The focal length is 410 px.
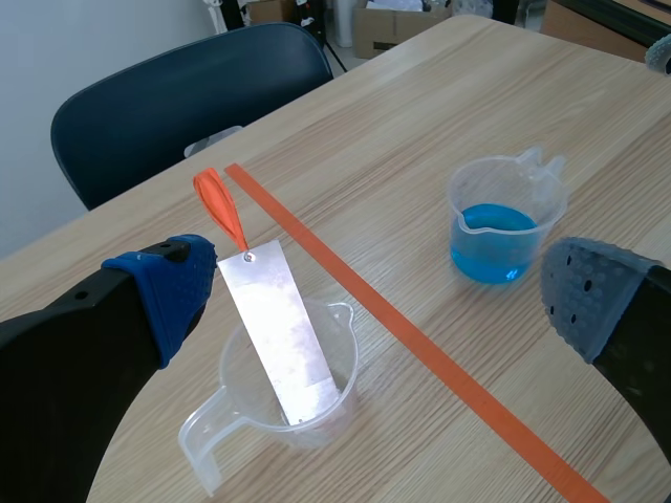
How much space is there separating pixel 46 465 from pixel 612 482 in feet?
1.097

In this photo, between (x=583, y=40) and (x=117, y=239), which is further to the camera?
(x=583, y=40)

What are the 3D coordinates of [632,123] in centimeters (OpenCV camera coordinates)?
(35.9, -16.6, 49.8)

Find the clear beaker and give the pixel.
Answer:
[239, 383]

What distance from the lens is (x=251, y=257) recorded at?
10.99 inches

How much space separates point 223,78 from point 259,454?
0.561 meters

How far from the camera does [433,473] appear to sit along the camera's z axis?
11.50 inches

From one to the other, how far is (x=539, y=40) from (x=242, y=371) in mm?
677

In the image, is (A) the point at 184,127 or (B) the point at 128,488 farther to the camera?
(A) the point at 184,127

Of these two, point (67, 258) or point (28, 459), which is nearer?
point (28, 459)

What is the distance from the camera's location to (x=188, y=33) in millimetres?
1468

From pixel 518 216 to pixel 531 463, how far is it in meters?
0.209

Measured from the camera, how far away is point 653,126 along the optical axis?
49.0 cm

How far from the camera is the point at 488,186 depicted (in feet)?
1.264

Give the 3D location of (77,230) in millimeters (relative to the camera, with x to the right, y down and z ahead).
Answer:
(-321, -36, 501)

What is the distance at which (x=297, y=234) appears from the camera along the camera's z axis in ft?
1.484

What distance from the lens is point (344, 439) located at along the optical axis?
314 mm

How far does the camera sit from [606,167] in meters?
0.459
